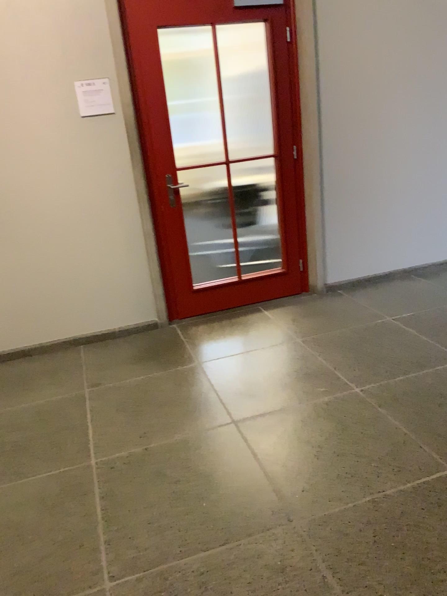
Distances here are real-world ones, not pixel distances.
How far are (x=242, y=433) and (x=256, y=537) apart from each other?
0.63 m

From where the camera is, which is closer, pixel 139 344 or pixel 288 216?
pixel 139 344

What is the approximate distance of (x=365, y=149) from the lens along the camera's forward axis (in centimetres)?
378

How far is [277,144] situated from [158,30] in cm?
110

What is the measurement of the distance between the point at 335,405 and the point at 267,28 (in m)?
2.52

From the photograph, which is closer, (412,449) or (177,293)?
(412,449)

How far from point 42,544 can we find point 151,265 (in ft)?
6.71

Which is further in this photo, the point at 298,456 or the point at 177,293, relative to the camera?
the point at 177,293

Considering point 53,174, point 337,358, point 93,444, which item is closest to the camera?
point 93,444

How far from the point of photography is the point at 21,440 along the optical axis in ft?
7.96

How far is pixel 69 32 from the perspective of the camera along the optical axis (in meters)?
2.97

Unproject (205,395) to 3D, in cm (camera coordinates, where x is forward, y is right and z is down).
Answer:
(268, -10, 57)

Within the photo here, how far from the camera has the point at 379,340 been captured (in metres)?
3.07

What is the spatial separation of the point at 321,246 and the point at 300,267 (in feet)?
0.76

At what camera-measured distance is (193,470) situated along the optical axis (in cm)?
210

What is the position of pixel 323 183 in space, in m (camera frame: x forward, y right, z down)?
(3.76, 0.77, -0.82)

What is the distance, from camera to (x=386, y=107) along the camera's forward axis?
373 cm

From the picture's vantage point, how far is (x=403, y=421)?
227cm

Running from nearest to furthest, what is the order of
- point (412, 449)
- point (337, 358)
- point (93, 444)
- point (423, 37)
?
point (412, 449)
point (93, 444)
point (337, 358)
point (423, 37)

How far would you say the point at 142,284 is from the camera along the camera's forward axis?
3.56 metres

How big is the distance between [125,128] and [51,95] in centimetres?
48

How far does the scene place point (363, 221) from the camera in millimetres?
3955

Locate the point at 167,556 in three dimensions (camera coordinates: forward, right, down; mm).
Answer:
(1694, -188, 907)
